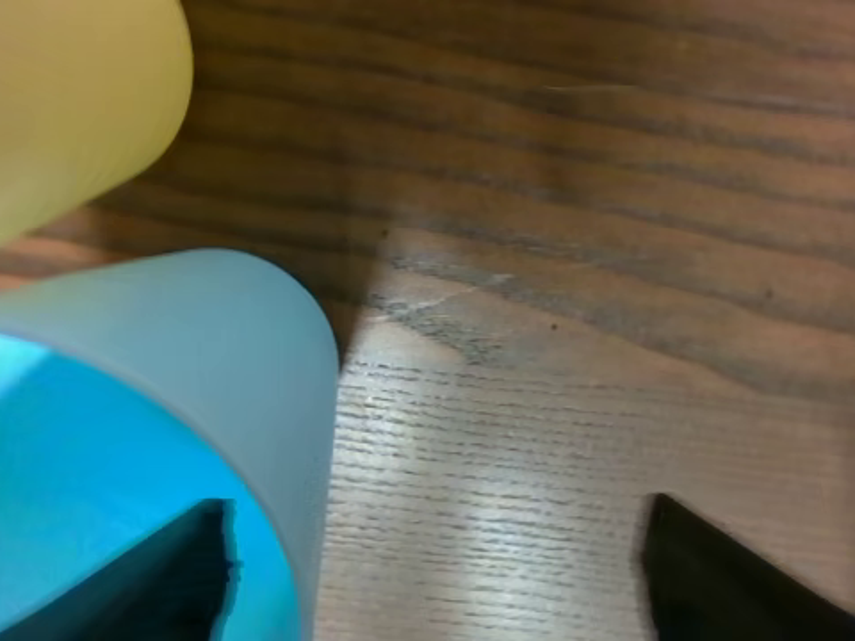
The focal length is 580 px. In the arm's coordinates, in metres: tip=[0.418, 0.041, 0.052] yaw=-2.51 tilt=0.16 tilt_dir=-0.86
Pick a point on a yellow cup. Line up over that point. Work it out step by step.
Yellow cup: at (20, 95)
Spot straight below the gripper: (422, 381)
Gap right in the picture ~ -0.045 m
Gap up in the picture ~ 0.065 m
Picture right, in the arm's axes = (cos(yaw), sin(yaw)) = (cos(-2.51), sin(-2.51)) = (-0.807, -0.590)
Picture up, in the arm's axes = (-sin(yaw), cos(yaw)) = (0.590, -0.807)
Move = gap right * picture right + gap up * picture up = -0.045 * (-0.807, -0.590) + 0.065 * (0.590, -0.807) = (0.075, -0.026) m
New position = tip + move = (0.418, 0.041) + (0.075, -0.026) = (0.493, 0.015) m
Length of the move = sqrt(0.075**2 + (-0.026)**2) = 0.079 m
Lined up before the move (within 0.02 m)? 0.079 >= 0.02, so no
